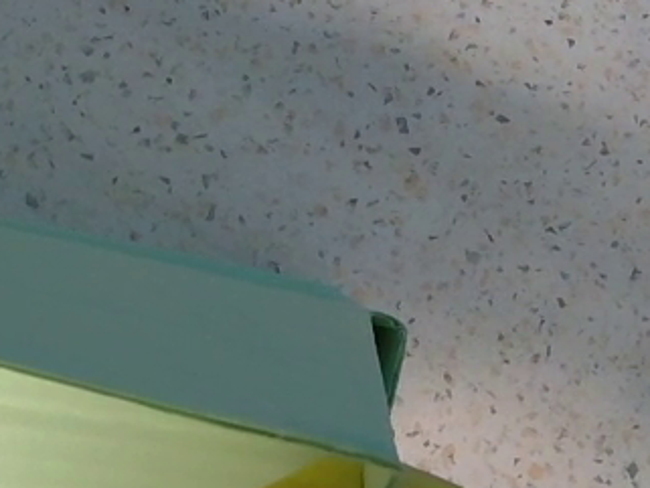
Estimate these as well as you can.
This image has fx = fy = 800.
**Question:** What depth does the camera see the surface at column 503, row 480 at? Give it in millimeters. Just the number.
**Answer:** 209

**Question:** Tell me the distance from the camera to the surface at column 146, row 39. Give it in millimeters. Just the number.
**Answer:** 209

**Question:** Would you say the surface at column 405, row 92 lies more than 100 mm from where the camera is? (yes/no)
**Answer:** Yes.

